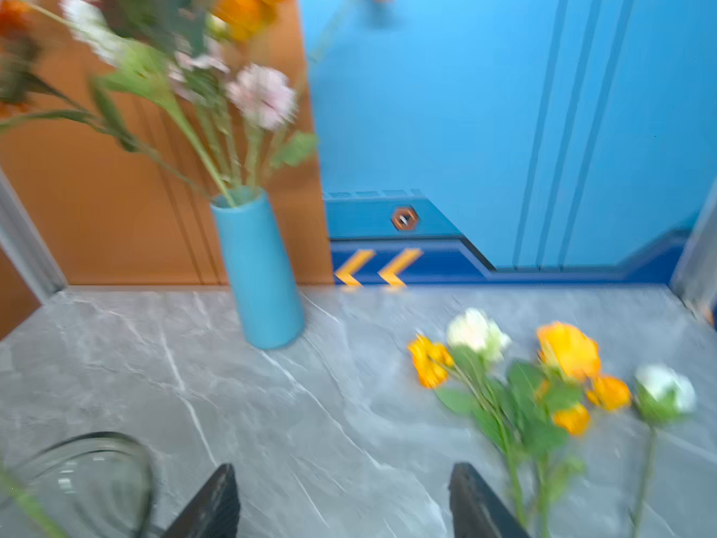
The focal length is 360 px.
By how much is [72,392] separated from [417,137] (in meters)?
0.602

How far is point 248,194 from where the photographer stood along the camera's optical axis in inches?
18.59

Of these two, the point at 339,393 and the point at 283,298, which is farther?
the point at 283,298

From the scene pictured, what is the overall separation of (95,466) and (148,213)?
415 mm

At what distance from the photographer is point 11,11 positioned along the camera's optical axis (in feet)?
0.913

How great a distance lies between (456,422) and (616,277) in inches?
15.89

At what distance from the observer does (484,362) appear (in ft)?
1.532

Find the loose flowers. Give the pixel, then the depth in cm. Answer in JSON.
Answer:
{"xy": [537, 388], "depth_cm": 44.7}

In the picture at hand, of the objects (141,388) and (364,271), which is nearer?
(141,388)

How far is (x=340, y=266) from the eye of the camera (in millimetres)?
683

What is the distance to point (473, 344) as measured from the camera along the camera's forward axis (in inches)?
18.77

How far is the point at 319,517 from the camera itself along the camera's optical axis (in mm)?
354

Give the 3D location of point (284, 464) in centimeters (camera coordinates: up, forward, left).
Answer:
(-20.4, 39.8, 8.4)

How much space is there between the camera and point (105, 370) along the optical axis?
0.520 meters

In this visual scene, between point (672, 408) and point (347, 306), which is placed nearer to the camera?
point (672, 408)

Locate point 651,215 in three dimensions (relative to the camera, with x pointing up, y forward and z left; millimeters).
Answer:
(76, 574, -445)

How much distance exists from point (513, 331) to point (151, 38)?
20.92 inches

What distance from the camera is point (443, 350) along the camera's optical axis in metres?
0.493
